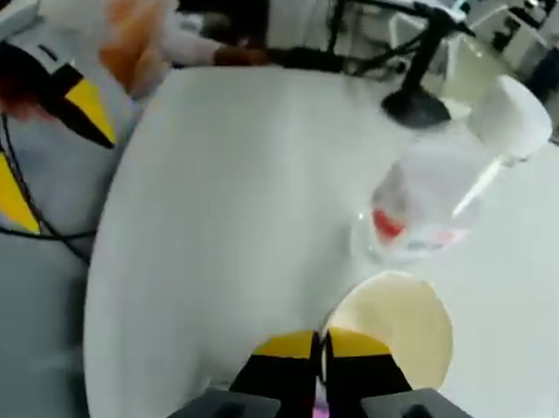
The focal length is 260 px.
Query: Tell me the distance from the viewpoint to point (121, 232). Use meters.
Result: 0.208
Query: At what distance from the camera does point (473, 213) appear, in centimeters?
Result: 9.4
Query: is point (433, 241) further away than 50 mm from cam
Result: Yes.
